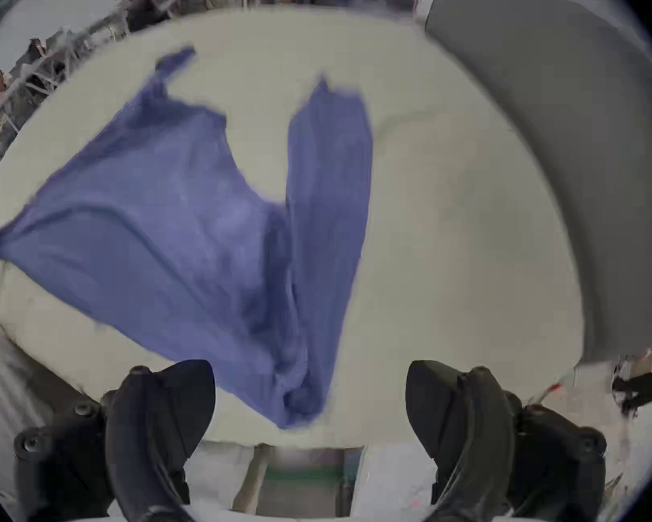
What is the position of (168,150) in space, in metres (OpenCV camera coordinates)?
(-0.226, -0.162, 0.253)

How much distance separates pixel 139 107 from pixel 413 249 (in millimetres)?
533

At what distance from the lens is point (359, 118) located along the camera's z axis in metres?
0.314

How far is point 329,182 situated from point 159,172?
233mm

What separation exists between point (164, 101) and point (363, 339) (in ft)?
1.635

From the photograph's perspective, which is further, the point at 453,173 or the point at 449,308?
the point at 453,173

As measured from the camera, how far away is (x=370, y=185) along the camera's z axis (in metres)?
0.275

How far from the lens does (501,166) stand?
0.355 m

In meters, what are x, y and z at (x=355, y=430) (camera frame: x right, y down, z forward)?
(0.034, 0.179, 0.199)

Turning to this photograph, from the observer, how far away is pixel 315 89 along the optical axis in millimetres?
326

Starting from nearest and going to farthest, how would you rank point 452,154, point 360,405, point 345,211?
1. point 360,405
2. point 345,211
3. point 452,154

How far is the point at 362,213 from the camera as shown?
26.5 cm

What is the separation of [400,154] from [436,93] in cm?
31.5

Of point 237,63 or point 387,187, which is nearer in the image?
point 387,187

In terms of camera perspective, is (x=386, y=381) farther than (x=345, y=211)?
No

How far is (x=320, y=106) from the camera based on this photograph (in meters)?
0.311

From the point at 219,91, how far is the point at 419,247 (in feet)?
1.323

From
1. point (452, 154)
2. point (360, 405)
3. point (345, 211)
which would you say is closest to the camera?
point (360, 405)

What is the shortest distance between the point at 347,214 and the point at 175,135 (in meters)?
0.283

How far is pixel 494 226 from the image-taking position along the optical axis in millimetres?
289

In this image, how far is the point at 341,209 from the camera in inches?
10.41

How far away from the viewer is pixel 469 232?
274 mm

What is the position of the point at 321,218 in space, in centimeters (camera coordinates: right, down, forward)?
(-0.5, -4.8, 25.8)
